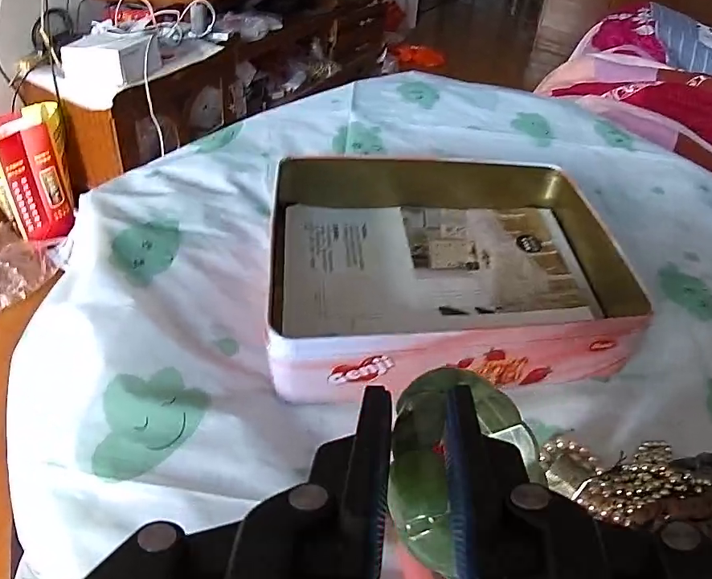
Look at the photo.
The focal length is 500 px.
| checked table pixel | Can't see any checked table |
| farther from camera (the cloth-covered table at (151, 299) vs the surface at (423, 457)) | cloth-covered table at (151, 299) |
| the surface at (34, 490) camera range (cm) | 18.2 |
